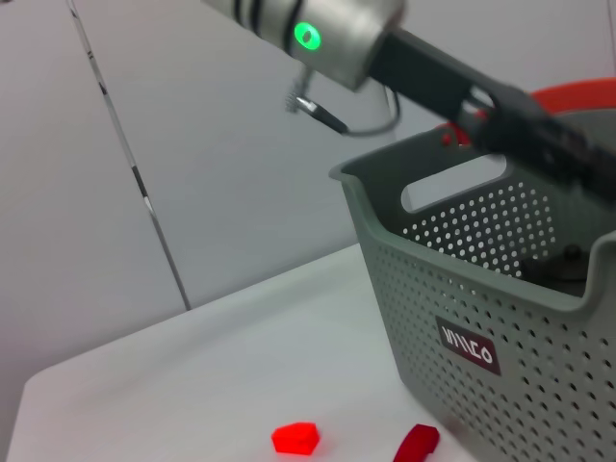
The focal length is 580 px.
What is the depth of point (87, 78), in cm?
75.6
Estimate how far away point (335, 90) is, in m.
0.857
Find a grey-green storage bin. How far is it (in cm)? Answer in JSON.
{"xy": [531, 397], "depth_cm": 30.0}
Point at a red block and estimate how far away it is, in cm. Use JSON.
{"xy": [295, 438], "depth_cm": 46.5}
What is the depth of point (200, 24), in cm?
78.0
